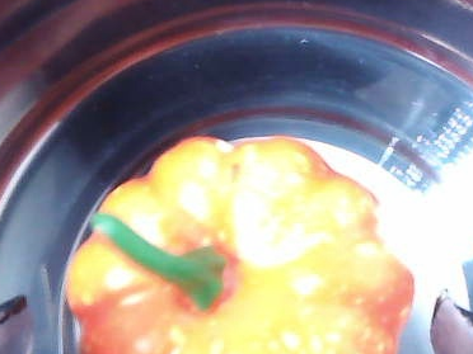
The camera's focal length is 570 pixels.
(1) How much must you move, and which ways, to put your fingers on the orange pumpkin?
Solution: 2 mm right, 12 mm up, 17 mm back
